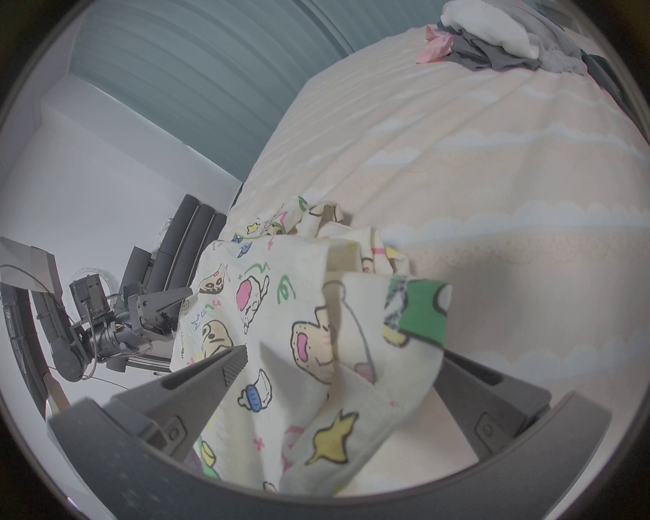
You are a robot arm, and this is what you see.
the point at 264,311–the point at 191,150 distance (meters)	2.128
the point at 427,182–the point at 305,163 distance (meters)	0.188
the point at 305,163/the point at 296,113 closer to camera	point at 305,163
distance from camera to the point at 342,147 (meters)	0.195
the point at 264,311 z-depth (meters)	0.105
depth of the point at 427,182 (meters)	0.108
range to the point at 193,246 (meters)	1.377
